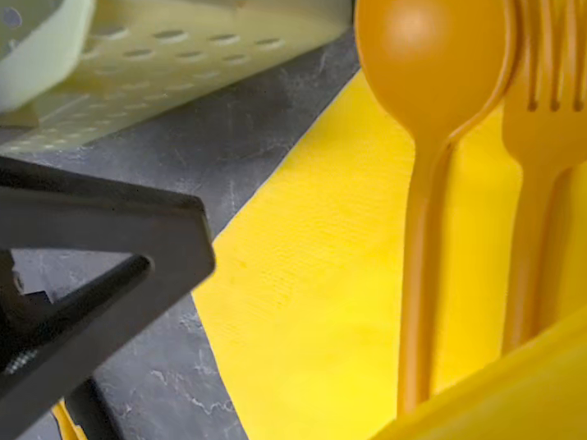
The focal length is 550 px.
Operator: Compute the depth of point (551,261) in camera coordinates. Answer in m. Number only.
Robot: 0.123
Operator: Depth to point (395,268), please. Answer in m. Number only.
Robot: 0.158
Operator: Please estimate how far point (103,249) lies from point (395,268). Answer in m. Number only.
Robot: 0.079
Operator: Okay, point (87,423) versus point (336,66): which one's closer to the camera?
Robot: point (336,66)
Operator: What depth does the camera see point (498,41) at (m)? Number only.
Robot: 0.122
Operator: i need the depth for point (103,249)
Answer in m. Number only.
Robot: 0.134
